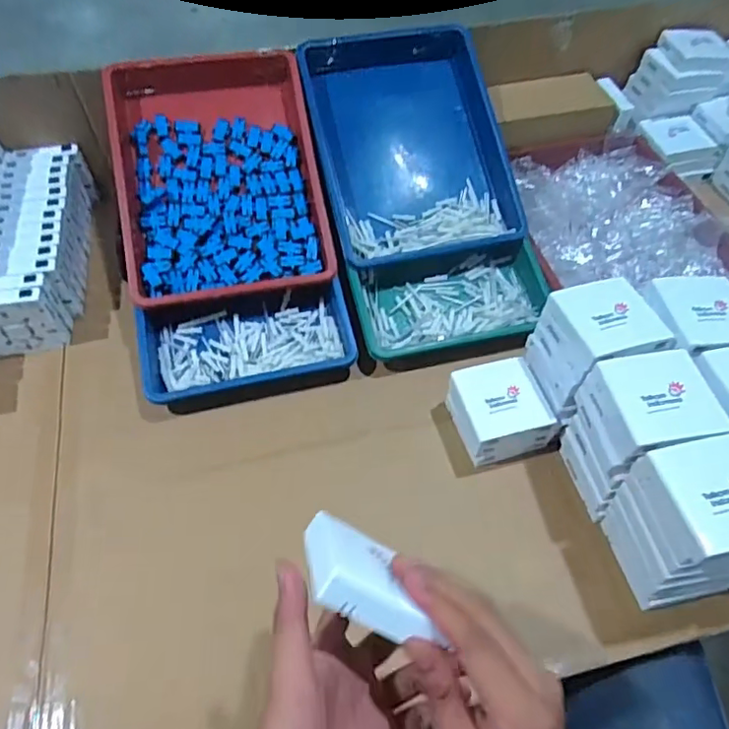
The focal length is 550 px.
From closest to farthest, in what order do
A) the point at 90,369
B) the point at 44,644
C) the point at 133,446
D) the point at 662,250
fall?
the point at 44,644
the point at 133,446
the point at 90,369
the point at 662,250

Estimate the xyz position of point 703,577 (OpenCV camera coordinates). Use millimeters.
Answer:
(280, 176, 457)

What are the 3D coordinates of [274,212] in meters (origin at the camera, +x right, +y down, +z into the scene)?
(-0.112, -0.190, 0.690)

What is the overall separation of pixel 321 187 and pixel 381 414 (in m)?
0.286

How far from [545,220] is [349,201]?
0.272 m

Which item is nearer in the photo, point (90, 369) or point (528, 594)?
point (528, 594)

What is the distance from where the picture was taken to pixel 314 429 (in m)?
0.642

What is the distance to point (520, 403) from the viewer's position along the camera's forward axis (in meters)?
0.560

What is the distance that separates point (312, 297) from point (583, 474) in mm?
370

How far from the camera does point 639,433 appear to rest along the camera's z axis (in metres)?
0.451

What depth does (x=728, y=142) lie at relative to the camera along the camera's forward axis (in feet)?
2.637

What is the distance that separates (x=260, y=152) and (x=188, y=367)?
29.2 centimetres

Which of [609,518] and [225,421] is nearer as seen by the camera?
[609,518]

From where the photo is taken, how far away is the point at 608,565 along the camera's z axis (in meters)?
0.529

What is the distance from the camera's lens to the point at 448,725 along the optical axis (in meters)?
0.300

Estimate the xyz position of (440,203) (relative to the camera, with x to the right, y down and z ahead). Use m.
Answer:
(0.100, -0.210, 0.723)

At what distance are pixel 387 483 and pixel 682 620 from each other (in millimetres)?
302

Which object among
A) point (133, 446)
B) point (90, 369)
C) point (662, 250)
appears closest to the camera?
point (133, 446)

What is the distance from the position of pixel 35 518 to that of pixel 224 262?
0.338m

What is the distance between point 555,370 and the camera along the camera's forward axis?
0.559m

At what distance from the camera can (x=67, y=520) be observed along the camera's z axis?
1.803 feet

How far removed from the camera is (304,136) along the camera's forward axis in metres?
0.696
